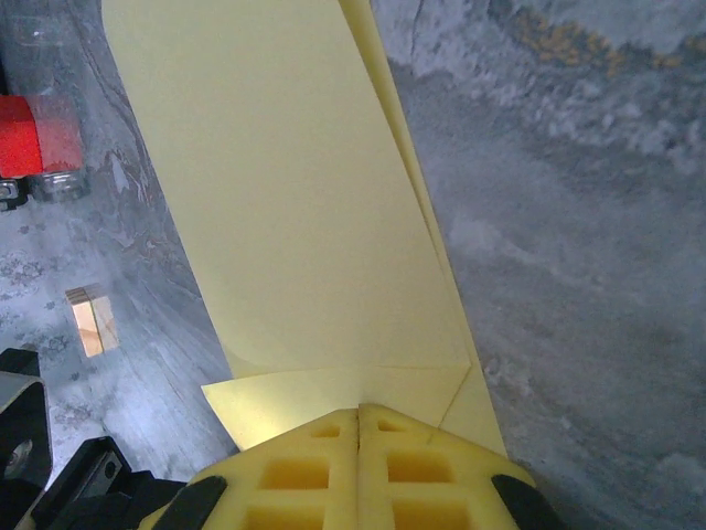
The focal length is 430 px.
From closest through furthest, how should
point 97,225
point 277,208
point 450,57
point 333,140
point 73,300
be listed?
point 450,57
point 333,140
point 277,208
point 97,225
point 73,300

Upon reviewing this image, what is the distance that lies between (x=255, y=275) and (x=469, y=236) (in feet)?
0.225

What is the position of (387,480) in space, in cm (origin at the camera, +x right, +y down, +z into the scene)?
(0.5, 3.2, 6.3)

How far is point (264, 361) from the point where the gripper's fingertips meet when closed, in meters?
0.044

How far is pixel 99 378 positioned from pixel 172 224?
45.3 centimetres

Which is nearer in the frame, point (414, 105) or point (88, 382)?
point (414, 105)

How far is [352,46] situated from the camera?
0.222 ft

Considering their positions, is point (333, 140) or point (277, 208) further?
point (277, 208)

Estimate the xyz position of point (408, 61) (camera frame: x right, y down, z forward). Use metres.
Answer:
(0.008, -0.029, 0.061)

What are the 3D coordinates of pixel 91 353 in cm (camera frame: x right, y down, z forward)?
(-24.9, 8.3, 40.3)

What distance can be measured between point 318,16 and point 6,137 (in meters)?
0.374

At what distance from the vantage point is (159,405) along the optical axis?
27.4cm

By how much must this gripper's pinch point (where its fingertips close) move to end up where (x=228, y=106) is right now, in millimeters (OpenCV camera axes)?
(-30, -73, 7)

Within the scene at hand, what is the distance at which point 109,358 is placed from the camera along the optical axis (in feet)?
1.294

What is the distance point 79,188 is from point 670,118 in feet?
1.013

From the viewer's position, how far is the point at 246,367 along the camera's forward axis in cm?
13.8

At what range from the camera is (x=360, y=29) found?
0.066 m

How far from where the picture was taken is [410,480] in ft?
0.239

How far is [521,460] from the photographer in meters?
0.066

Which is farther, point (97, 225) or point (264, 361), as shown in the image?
point (97, 225)

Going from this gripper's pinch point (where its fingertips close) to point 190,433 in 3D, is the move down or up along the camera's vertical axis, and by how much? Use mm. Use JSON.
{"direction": "down", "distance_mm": 55}

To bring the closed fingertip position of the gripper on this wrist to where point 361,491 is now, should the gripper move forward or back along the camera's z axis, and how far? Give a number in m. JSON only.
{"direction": "back", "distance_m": 0.032}

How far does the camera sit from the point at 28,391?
11.1 centimetres

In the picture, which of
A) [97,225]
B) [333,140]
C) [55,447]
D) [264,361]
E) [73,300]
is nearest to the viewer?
[333,140]

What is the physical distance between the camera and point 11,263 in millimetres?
606

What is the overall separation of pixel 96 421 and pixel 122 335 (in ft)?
1.595

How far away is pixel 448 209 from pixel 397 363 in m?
0.033
